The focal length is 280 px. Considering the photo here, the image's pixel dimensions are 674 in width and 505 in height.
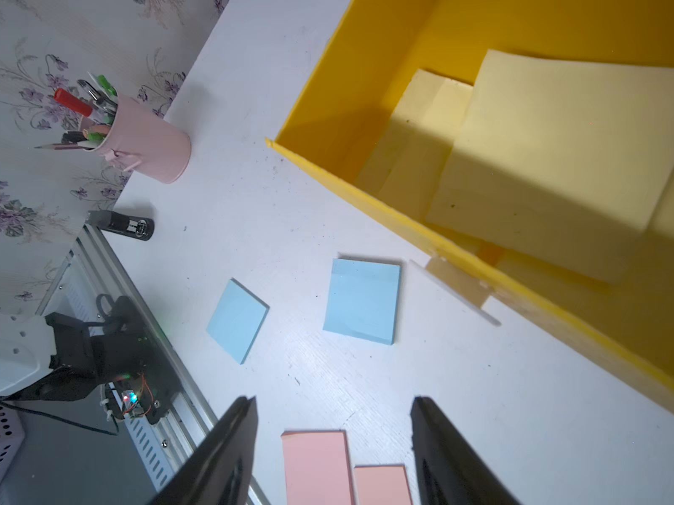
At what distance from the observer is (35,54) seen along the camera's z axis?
398 mm

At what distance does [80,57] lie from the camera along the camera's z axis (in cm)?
43.3

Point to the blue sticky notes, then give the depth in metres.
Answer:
[361, 301], 0.303 metres

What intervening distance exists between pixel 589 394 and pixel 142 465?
534 mm

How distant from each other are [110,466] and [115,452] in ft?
0.069

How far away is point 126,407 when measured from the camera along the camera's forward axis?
39.3cm

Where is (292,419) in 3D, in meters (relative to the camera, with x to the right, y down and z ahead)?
(-0.052, 0.177, 0.321)

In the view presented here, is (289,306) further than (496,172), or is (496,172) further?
(289,306)

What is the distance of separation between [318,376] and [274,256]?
0.146m

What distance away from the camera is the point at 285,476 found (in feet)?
1.029

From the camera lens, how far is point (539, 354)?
247 millimetres

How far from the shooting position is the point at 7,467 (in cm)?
50.4

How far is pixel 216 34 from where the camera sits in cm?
48.2

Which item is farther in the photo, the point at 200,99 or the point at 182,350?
the point at 200,99

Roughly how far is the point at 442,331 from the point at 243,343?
0.784ft

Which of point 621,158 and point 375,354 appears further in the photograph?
point 375,354

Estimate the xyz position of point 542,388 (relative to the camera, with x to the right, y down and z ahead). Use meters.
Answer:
(0.170, 0.106, 0.243)

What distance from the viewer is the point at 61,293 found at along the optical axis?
0.540m
